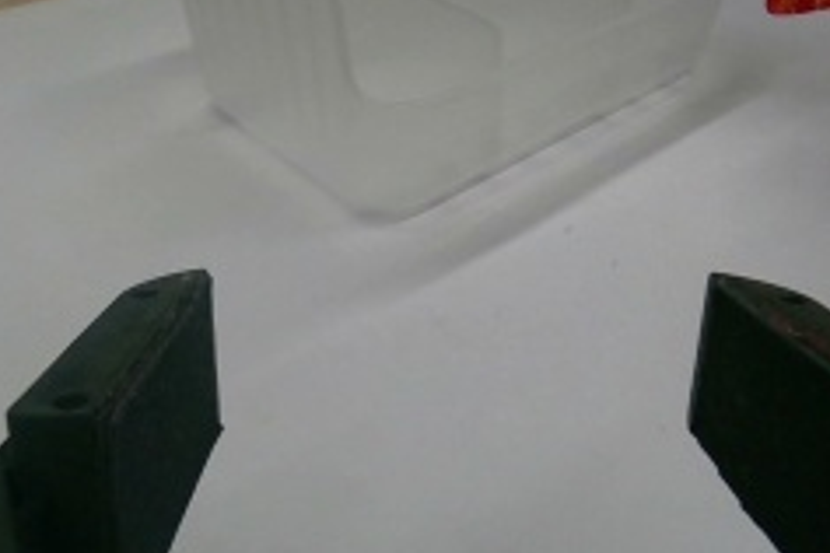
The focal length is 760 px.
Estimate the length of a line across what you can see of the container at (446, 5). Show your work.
Actual size ~ 23.2 cm
Edges: (194, 38), (705, 38)
Apparent size = 705 - 194 = 511 px
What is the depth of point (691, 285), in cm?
25.9
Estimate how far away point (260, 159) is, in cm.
30.9
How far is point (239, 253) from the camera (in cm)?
26.6
